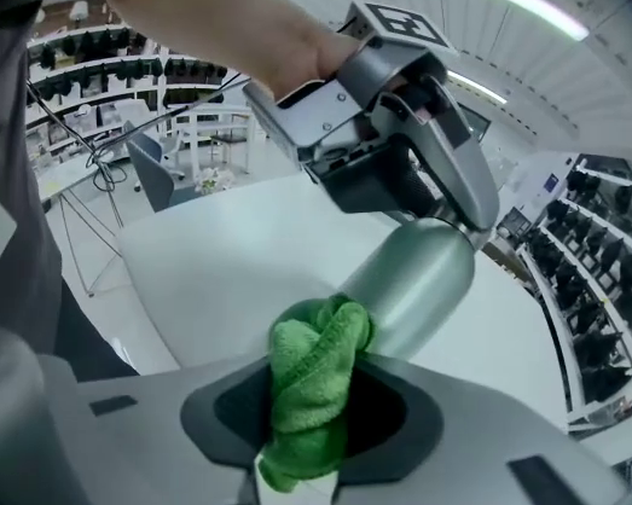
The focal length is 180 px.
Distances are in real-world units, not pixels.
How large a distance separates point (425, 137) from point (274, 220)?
21.4 centimetres

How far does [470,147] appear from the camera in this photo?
8.2 cm

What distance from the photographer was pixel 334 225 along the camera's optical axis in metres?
0.292

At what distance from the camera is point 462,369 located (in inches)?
6.25

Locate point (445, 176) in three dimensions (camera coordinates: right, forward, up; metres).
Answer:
(0.082, 0.097, 0.048)

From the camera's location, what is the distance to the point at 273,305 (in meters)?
0.166

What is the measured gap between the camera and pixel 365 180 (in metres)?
0.150

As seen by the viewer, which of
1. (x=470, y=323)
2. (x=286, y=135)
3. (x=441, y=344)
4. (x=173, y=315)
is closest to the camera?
(x=286, y=135)

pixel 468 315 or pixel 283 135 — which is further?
pixel 468 315

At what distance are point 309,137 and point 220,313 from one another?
0.153 metres

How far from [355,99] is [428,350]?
24.0cm

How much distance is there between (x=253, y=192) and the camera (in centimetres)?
30.2

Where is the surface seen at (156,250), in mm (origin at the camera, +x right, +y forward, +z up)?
(-178, 165, 4)

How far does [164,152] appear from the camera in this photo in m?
1.323

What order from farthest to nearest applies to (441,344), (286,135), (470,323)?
(470,323), (441,344), (286,135)

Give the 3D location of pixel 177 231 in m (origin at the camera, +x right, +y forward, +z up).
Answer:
(-0.173, 0.195, 0.028)

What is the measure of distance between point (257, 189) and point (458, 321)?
1.276 feet

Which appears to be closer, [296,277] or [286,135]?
[286,135]

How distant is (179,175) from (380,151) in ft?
7.547

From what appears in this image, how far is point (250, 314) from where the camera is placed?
0.498ft

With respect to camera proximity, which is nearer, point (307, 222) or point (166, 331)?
point (166, 331)

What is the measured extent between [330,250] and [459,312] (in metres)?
0.218

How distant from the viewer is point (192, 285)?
0.502ft
